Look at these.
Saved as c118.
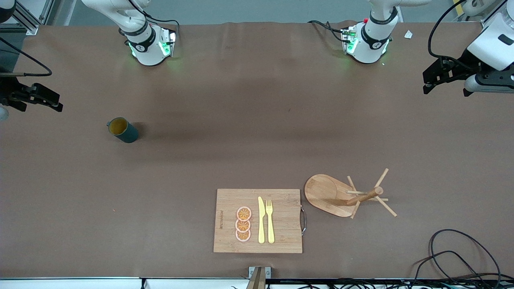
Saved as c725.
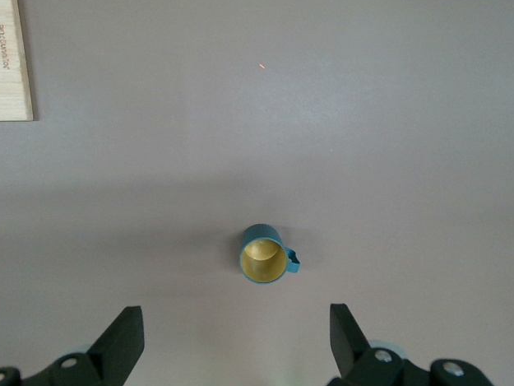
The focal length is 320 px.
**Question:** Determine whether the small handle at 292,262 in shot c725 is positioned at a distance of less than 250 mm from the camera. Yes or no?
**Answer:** No

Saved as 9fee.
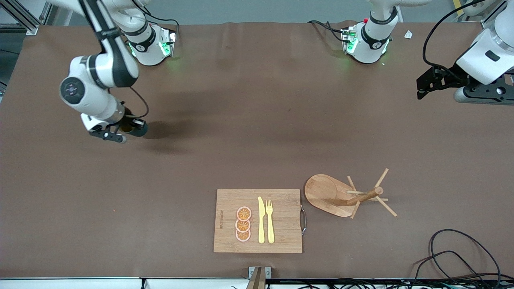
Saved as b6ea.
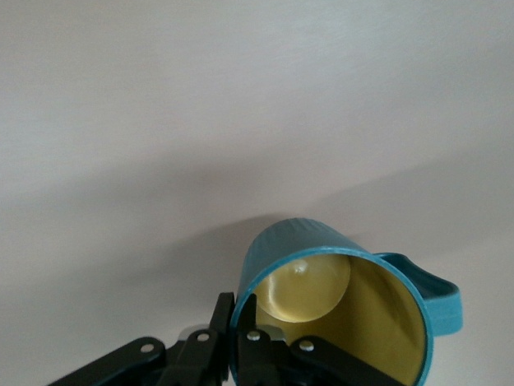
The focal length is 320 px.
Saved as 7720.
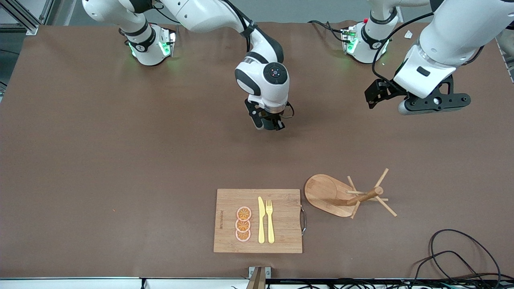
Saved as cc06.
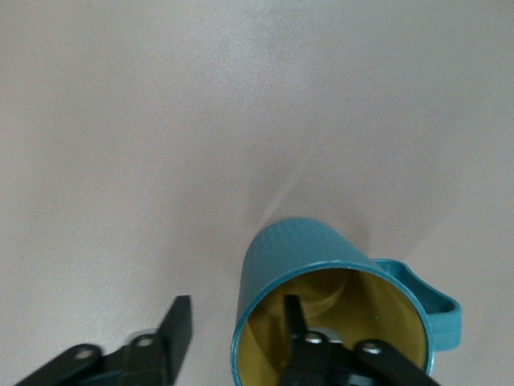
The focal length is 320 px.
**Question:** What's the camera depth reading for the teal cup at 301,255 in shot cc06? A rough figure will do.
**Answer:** 138 mm

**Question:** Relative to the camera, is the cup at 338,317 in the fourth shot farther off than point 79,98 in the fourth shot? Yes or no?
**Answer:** No

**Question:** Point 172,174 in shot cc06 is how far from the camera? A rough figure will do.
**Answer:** 213 mm

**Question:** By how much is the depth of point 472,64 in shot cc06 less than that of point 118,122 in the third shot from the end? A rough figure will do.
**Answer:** 39 mm

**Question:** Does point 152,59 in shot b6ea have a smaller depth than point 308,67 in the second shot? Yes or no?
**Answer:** Yes

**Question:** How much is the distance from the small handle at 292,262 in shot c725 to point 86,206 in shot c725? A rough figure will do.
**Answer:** 399 mm

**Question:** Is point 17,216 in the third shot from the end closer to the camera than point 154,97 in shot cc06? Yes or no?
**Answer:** No

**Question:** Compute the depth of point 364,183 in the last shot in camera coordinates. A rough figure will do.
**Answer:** 216 mm

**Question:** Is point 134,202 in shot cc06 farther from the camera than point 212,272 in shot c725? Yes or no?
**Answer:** No

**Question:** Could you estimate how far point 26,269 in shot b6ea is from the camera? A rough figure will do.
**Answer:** 276 mm

